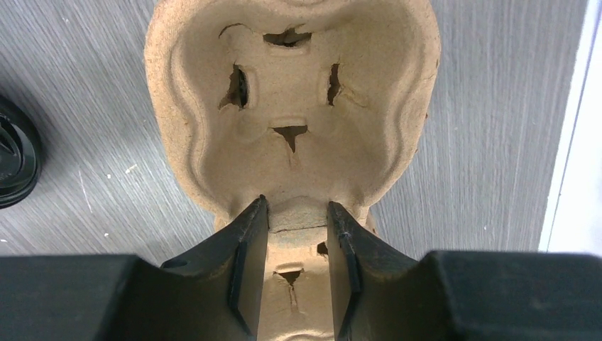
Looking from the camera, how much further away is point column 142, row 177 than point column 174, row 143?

4.6 inches.

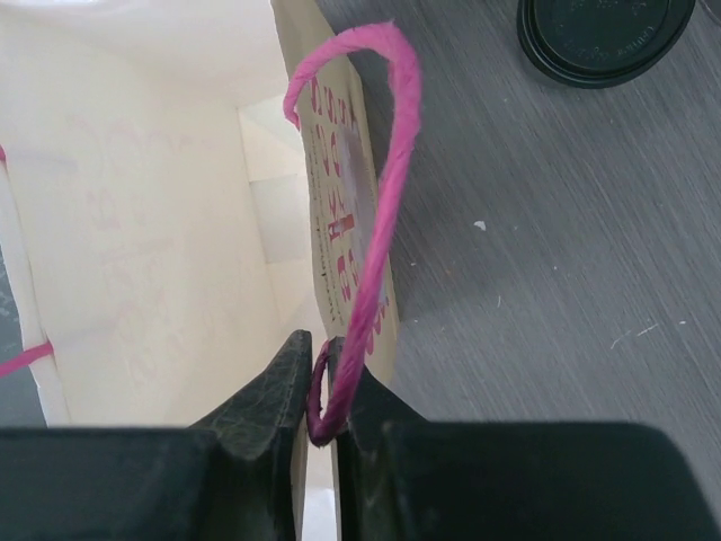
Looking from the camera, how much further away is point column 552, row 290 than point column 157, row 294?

4.8 inches.

